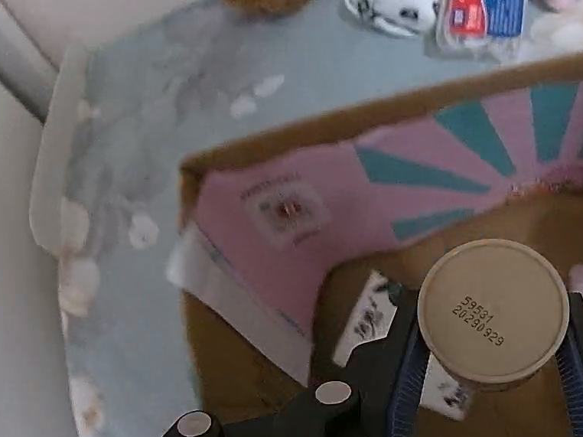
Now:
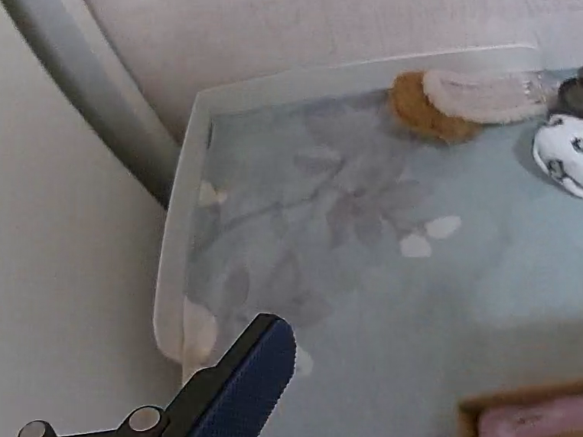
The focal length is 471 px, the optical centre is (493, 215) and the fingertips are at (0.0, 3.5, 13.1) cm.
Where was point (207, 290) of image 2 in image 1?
[82, 189]
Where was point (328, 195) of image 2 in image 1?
[176, 84]
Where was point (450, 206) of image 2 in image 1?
[276, 67]
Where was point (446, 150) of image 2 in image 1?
[276, 23]
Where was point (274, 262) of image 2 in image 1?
[131, 151]
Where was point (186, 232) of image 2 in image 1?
[65, 144]
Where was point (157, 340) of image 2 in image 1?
[40, 238]
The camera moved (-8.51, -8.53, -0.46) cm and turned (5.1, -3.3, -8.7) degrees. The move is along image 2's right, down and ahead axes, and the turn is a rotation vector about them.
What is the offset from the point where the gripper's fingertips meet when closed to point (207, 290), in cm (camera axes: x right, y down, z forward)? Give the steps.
Same point in image 1: (82, 189)
Lens distortion: too large to triangulate
Depth ≈ 25.3 cm
Right of the camera ≈ -17.9 cm
Down from the camera ≈ 4.7 cm
Offset = (right, down, depth) - fingertips = (-17.9, 4.7, 25.3) - (0.0, 3.5, 13.1) = (-17.9, 1.2, 12.2) cm
Between the fingers? no
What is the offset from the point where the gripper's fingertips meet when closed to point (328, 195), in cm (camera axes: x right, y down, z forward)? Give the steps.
Same point in image 1: (176, 84)
Lens distortion: too large to triangulate
Depth ≈ 28.9 cm
Right of the camera ≈ -10.6 cm
Down from the camera ≈ -1.3 cm
Offset = (right, down, depth) - fingertips = (-10.6, -1.3, 28.9) - (0.0, 3.5, 13.1) = (-10.6, -4.8, 15.8) cm
Between the fingers? no
